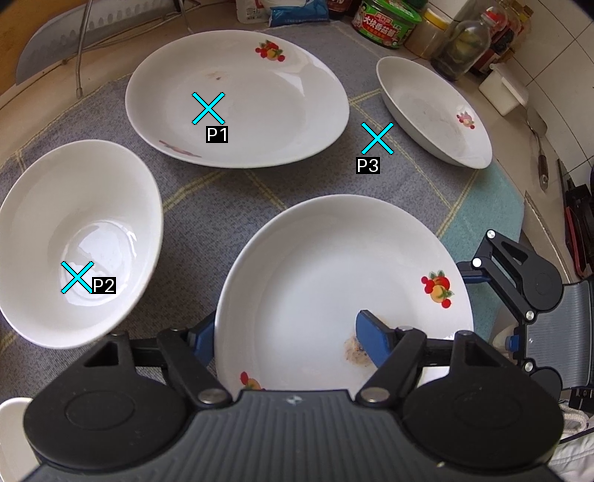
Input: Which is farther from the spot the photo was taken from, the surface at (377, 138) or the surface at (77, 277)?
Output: The surface at (377, 138).
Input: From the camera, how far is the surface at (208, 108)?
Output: Approximately 8 in.
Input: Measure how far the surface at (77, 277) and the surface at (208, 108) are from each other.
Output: Approximately 7 in.
